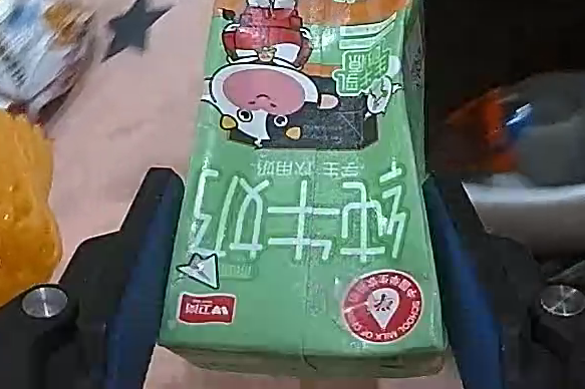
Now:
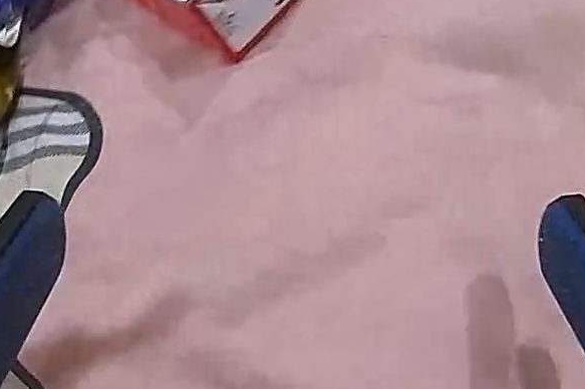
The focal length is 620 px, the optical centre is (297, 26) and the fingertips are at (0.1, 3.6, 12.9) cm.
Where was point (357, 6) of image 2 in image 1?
[69, 165]
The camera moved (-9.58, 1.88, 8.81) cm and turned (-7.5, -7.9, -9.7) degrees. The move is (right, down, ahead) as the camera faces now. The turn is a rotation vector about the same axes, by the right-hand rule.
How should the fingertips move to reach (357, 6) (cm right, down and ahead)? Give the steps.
Same point in image 1: (69, 165)
Lens distortion: too large to triangulate
Depth by eye: about 20.5 cm
Right of the camera = (x - centre x) * depth / focal length = (357 - 297) * 20.5 / 620 = 2.0 cm
Down from the camera = (y - centre y) * depth / focal length = (6 - 26) * 20.5 / 620 = -0.7 cm
From the fingertips = (right, down, depth) - fingertips = (2.0, -0.7, 20.5) - (0.1, 3.6, 12.9) = (1.9, -4.3, 7.6) cm
Between the fingers? no
